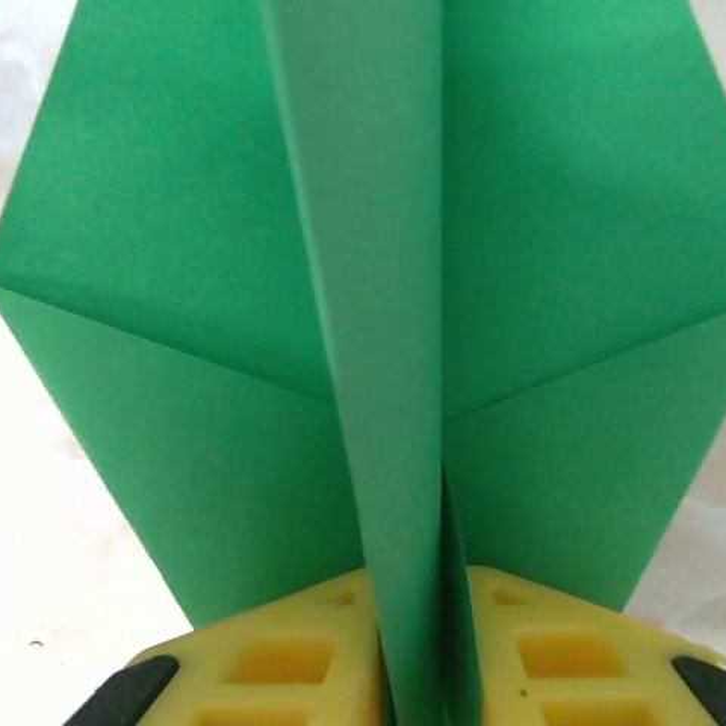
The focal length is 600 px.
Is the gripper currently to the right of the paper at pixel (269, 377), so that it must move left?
Yes
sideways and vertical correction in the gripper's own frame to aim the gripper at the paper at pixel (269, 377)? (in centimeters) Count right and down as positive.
[-2.2, -3.5]
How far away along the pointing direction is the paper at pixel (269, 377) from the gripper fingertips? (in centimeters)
0.6
